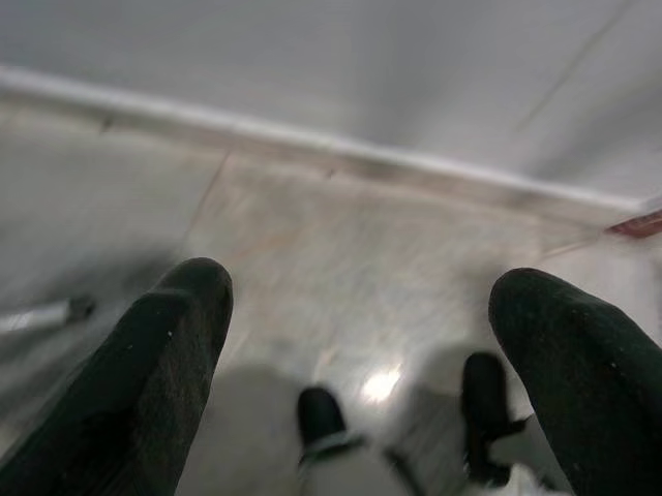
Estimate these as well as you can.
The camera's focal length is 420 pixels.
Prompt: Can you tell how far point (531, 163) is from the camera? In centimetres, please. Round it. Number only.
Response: 61

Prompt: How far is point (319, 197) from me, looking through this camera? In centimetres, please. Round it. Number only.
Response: 72

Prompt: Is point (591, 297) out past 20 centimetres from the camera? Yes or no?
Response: no

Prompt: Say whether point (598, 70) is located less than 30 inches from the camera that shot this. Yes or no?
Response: yes

